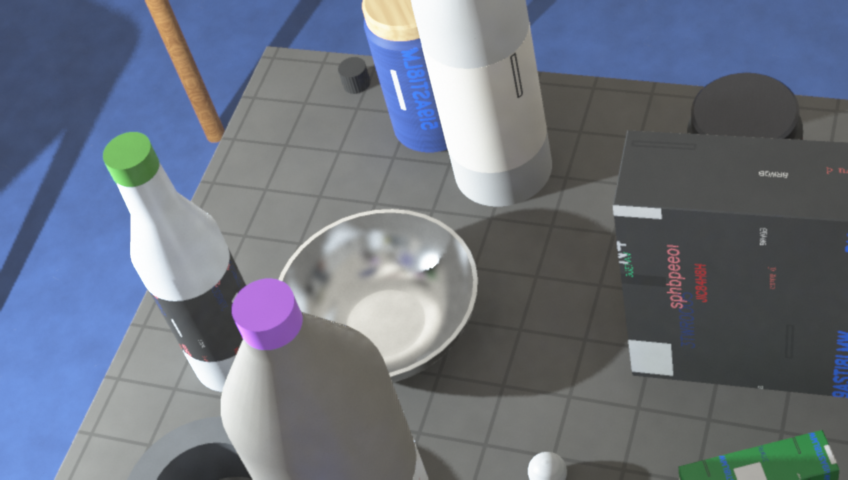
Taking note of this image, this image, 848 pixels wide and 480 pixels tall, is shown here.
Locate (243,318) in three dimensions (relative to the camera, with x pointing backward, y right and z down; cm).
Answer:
(-64.9, -8.4, 3.6)

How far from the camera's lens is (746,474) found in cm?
81.8

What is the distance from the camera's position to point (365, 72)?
1.158 meters

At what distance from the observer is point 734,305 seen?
2.824 ft

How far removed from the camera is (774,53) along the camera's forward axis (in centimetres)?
192.2

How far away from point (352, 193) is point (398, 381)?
18.2 cm

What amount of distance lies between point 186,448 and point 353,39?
1245 millimetres

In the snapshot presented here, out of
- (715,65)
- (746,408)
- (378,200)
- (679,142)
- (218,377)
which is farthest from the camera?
(715,65)

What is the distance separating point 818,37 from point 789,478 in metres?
1.235

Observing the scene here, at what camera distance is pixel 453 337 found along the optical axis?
3.104 ft

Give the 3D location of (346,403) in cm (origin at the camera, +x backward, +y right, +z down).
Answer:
(-68.2, -3.8, 8.0)

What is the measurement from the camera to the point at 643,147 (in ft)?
2.724

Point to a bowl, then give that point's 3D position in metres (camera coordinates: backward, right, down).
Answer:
[389, 284], at (-1.034, -0.025, 0.033)

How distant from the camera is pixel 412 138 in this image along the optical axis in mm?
1097

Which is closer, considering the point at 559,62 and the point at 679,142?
the point at 679,142

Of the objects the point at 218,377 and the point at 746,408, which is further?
the point at 218,377

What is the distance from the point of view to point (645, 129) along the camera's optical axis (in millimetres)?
1087

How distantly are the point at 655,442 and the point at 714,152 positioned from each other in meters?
0.212
